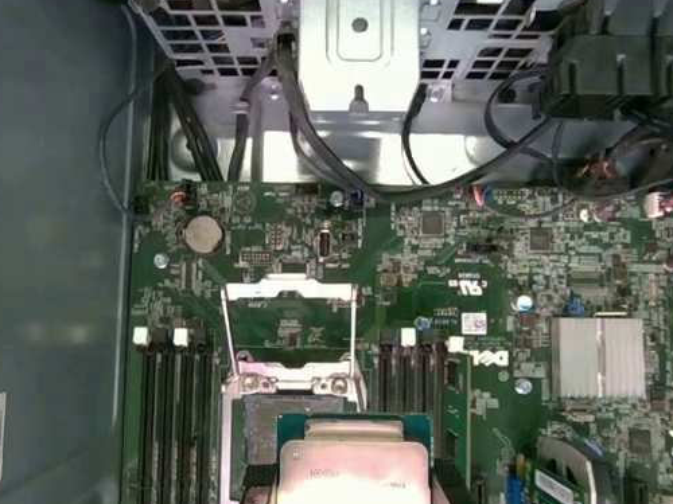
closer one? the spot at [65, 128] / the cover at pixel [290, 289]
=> Closer: the spot at [65, 128]
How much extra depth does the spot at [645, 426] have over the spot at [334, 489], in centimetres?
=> The spot at [645, 426] is farther by 13.6 cm.
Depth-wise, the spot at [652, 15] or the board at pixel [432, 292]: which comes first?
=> The spot at [652, 15] is closest.
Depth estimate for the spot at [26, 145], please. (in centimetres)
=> The depth is 18.4 cm.
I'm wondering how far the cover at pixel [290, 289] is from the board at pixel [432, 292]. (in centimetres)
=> 7.6 cm
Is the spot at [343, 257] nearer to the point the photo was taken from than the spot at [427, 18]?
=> no
